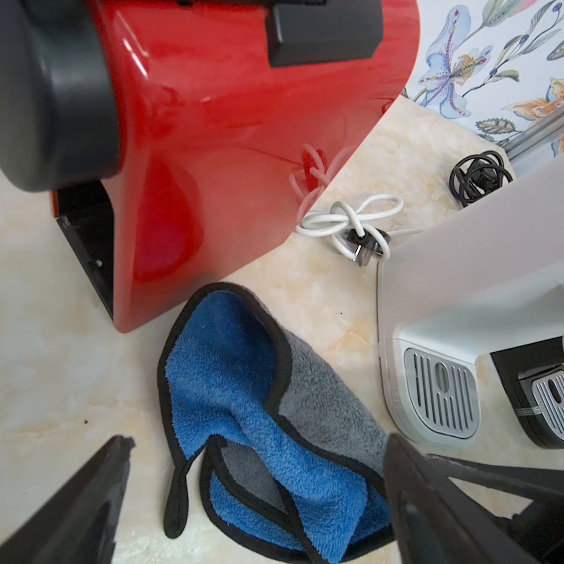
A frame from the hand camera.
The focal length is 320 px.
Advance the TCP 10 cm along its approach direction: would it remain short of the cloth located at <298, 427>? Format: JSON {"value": false}
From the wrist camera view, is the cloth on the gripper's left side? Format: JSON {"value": false}
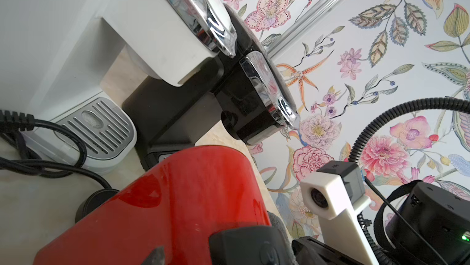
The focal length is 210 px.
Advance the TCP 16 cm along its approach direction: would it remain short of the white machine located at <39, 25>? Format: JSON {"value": false}
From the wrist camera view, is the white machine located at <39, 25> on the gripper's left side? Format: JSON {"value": true}
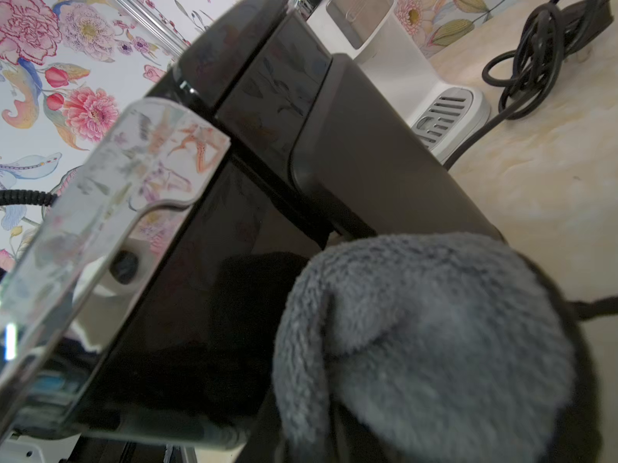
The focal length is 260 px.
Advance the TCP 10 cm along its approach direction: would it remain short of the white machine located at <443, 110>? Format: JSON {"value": true}
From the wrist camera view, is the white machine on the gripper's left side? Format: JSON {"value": false}
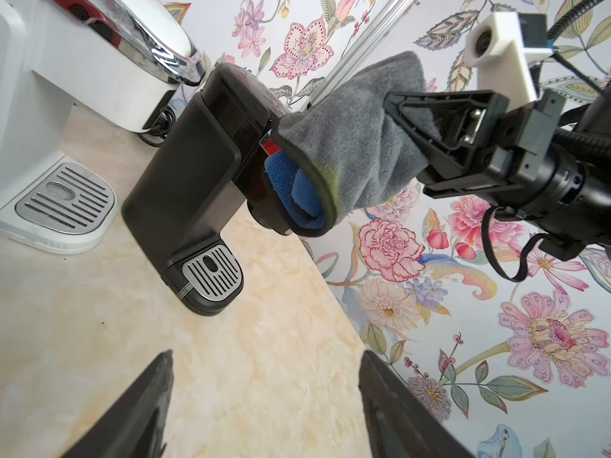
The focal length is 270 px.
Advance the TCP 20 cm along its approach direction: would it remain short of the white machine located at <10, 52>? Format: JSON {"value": false}
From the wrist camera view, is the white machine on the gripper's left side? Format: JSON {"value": true}
